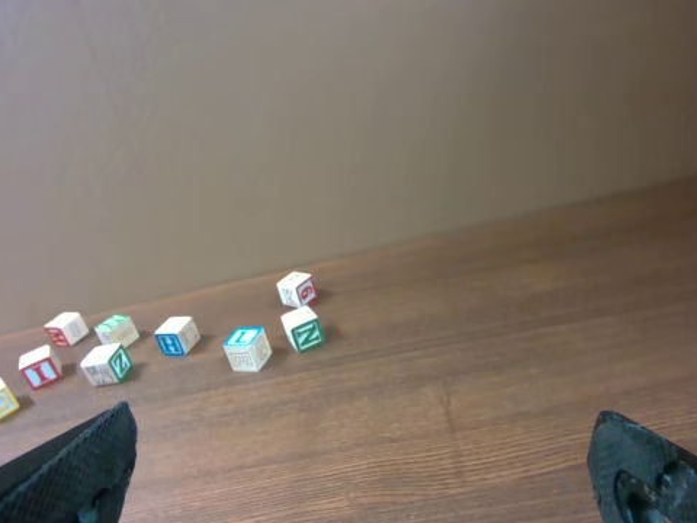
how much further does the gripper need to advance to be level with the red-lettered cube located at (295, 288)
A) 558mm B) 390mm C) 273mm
B)

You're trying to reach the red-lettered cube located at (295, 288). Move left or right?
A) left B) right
A)

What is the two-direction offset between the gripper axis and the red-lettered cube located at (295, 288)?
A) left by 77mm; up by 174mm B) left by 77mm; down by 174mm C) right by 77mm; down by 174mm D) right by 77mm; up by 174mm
B)

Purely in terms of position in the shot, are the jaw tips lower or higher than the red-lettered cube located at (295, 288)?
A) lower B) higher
A)

